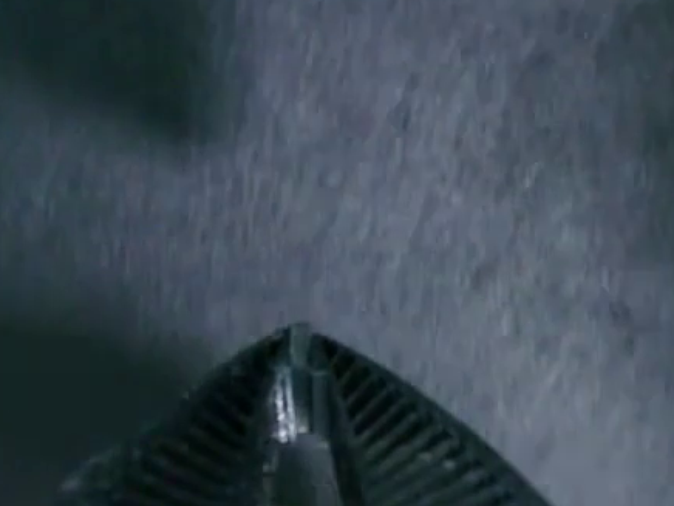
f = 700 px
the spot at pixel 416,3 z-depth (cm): 13.3
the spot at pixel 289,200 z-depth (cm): 15.2
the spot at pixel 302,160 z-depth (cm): 14.8
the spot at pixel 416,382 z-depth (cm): 17.1
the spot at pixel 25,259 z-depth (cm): 16.0
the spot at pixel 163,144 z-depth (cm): 14.8
